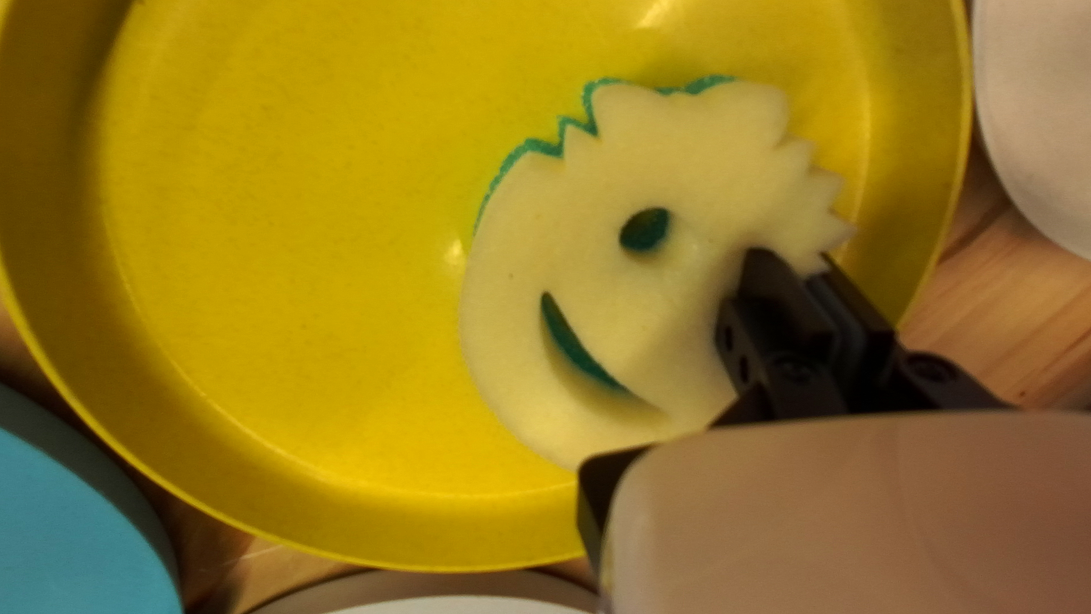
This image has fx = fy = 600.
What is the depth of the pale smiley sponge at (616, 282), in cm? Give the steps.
Real span ≈ 10.4 cm
Edges: (512, 432), (756, 83)
Span in pixels = √((756 − 512)² + (432 − 83)²) = 426 px
Distance = focal length × real span / span in pixels = 600 × 10.4 / 426 = 14.6 cm
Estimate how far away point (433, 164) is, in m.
0.164
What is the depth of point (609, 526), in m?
0.076
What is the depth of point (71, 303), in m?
0.156
